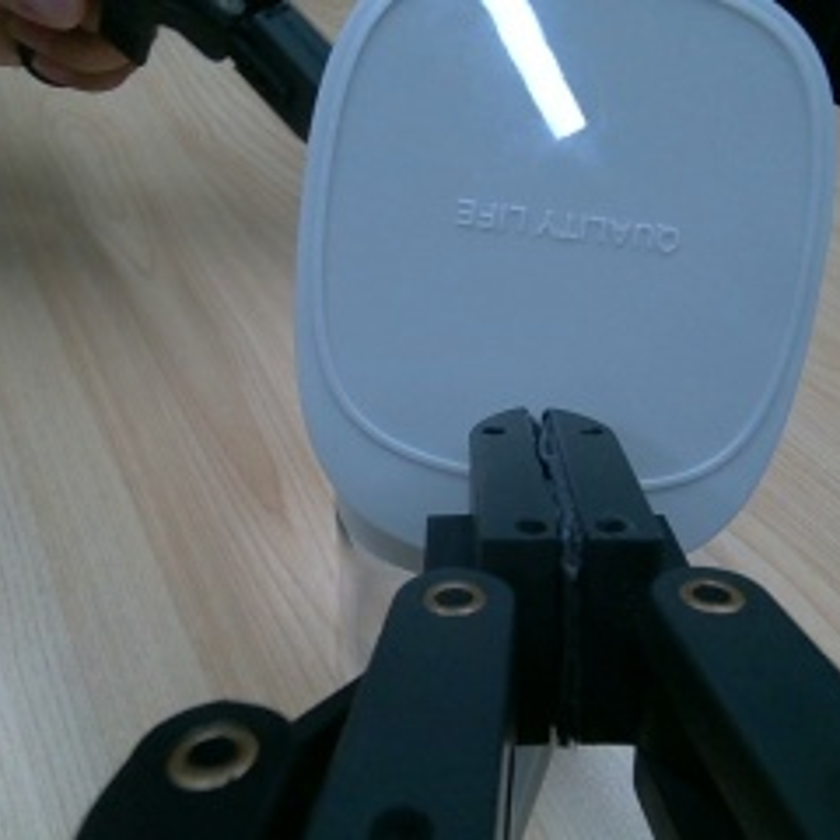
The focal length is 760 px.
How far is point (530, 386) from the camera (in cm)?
12.6
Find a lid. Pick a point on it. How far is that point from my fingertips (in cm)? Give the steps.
Where the fingertips would meet: at (531, 463), depth ~ 11.2 cm
Lid: at (572, 246), depth ~ 12.3 cm
Ahead = object depth - fingertip depth = 12.3 - 11.2 = 1.1 cm
Right of the fingertips ~ 0.8 cm
Down from the fingertips ~ -3.5 cm
Straight-line distance = sqrt(ahead**2 + right**2 + down**2) = sqrt(1.1**2 + 0.8**2 + (-3.5)**2) = 3.8 cm
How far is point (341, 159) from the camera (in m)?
0.12
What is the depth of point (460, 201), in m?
0.12
